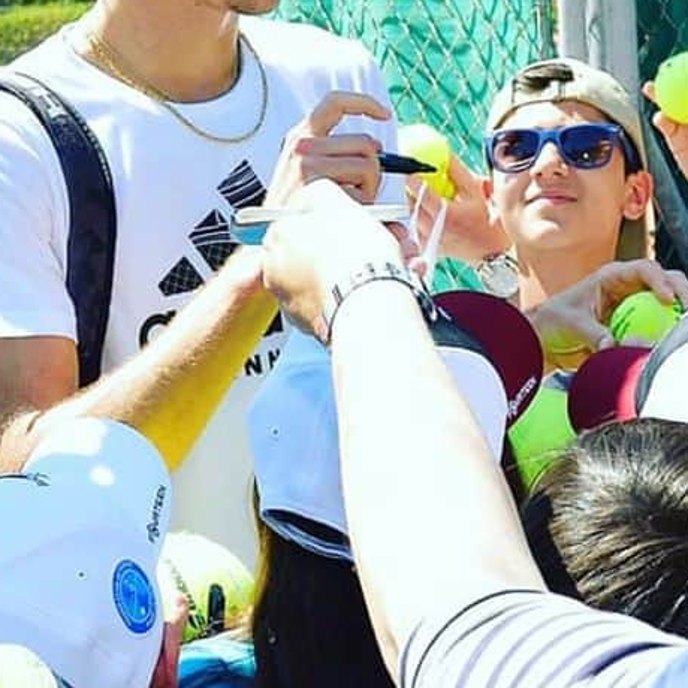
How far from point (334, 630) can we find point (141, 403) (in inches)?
20.2

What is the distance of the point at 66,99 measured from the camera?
8.19ft

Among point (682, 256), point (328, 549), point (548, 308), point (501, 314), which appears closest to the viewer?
point (328, 549)

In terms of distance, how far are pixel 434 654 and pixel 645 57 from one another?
2.77 m

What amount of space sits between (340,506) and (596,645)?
790 mm

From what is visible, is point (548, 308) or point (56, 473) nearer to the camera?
point (56, 473)

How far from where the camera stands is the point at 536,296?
337cm

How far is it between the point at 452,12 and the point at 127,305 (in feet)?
5.26

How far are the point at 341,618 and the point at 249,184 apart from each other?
0.94m

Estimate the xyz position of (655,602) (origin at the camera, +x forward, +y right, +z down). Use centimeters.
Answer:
(159, 26, 22)

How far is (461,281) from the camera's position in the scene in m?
3.99

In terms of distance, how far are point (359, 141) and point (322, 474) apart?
44 cm

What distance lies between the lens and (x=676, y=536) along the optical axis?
1.63m

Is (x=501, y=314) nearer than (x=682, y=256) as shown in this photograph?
Yes

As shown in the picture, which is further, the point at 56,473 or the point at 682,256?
the point at 682,256

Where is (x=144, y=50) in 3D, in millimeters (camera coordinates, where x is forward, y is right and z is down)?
(2624, -270, -399)

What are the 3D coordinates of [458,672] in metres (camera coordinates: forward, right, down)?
(1.00, 0.06, 0.17)

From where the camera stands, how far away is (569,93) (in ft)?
10.7

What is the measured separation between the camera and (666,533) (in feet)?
5.36

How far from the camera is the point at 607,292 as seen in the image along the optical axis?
3.19 m

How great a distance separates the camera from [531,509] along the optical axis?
5.71 ft

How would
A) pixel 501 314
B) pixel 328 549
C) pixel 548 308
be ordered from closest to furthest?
pixel 328 549 < pixel 501 314 < pixel 548 308

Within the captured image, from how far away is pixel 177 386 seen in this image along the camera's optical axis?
2225 mm
